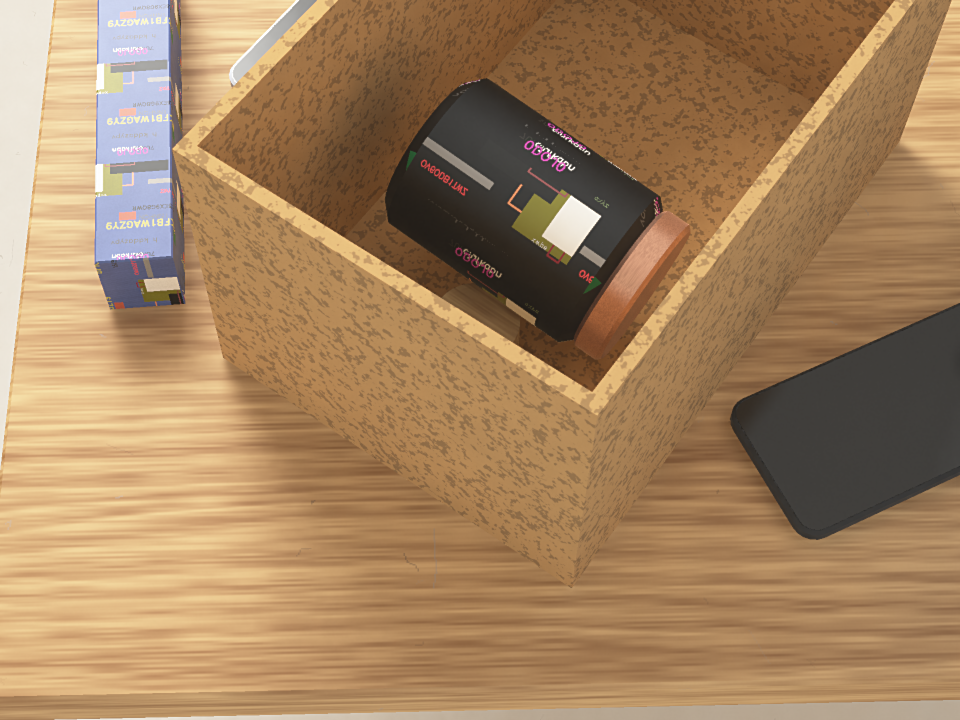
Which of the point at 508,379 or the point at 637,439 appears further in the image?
the point at 637,439

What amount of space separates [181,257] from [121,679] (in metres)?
0.21

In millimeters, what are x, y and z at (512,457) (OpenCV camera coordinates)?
(13, 39, 717)

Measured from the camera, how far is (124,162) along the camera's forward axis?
844 millimetres

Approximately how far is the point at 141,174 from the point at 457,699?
0.944ft

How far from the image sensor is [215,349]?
84.5 cm

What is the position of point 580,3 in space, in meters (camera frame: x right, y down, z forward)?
(0.054, -0.190, 0.945)

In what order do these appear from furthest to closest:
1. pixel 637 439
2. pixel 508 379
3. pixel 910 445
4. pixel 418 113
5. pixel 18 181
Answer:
pixel 18 181 > pixel 418 113 > pixel 910 445 > pixel 637 439 > pixel 508 379

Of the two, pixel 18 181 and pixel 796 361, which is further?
pixel 18 181

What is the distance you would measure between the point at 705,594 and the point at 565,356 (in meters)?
0.13

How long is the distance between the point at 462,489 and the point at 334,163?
0.534 ft

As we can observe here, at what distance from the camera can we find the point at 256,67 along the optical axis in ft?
2.34

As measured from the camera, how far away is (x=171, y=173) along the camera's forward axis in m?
0.84

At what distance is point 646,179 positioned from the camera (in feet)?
2.92

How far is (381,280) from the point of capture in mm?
666

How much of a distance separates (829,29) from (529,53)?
0.16 meters

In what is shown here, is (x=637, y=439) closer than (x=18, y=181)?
Yes

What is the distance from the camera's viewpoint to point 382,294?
67.5cm

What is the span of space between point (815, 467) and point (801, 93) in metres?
0.21

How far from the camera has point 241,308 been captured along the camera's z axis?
0.78 meters

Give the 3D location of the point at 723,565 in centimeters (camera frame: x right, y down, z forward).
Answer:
(10.9, 9.2, 79.5)

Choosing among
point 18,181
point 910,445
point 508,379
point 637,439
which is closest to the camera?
point 508,379

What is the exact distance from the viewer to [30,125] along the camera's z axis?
165.1 cm
